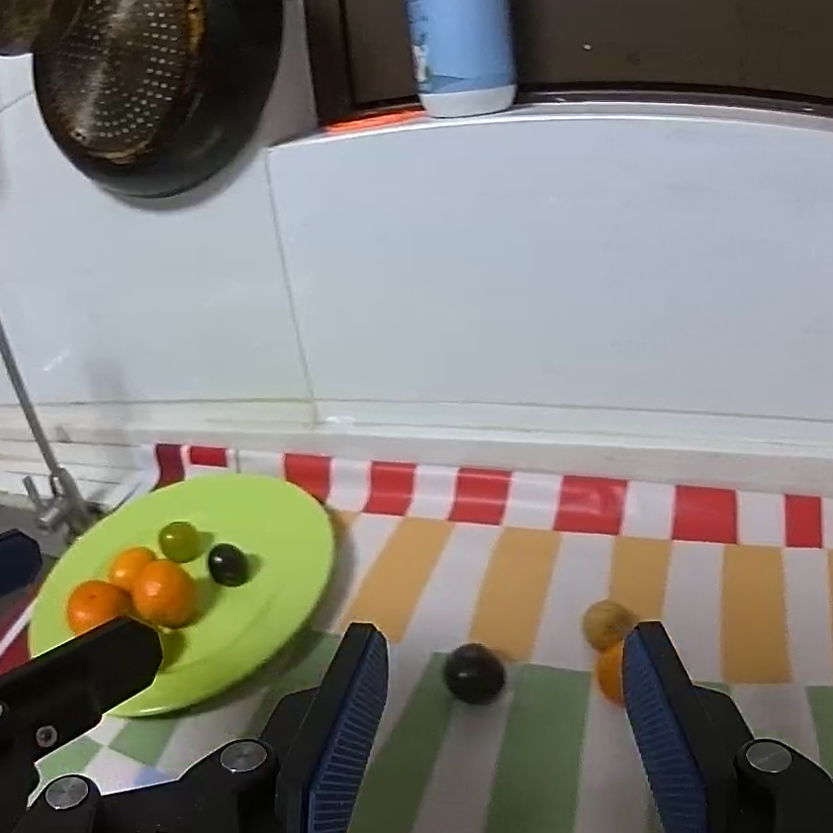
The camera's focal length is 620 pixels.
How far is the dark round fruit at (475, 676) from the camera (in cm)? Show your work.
Real span ≈ 3.0 cm
Edges: (451, 652), (496, 697)
Apparent span = √((496 − 451)² + (697 − 652)²) = 64 px
Depth = focal length × real span / apparent span = 620 × 3.0 / 64 = 29.1 cm
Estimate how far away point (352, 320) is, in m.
0.40
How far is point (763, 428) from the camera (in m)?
0.38
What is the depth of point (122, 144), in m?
0.30
